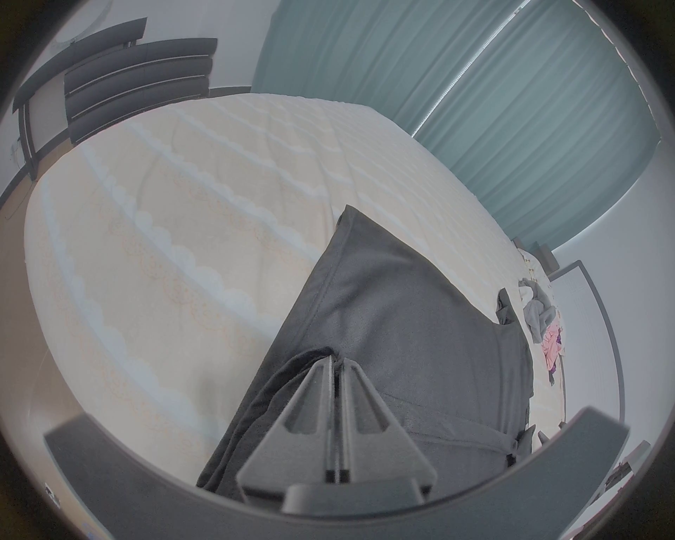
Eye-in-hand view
- In this image, which is closer: the surface at (390,241) or the surface at (172,217)?
- The surface at (172,217)
- Can you tell how far the surface at (262,131) is from the camera, in centimeters?
- ~24.4 centimetres
- Checking: how far is the surface at (200,321) from my camera right now, in centimeters?
- ~10.1 centimetres
- By what amount is the surface at (505,263) deeper than the surface at (326,287), in centimeters?
- ~40.7 centimetres
- Let me know the depth of the surface at (495,335). Report lengths in centimeters.
- ~25.7 centimetres
- How distant is the surface at (262,131) from the surface at (505,263), in centimeters?
- ~87.2 centimetres
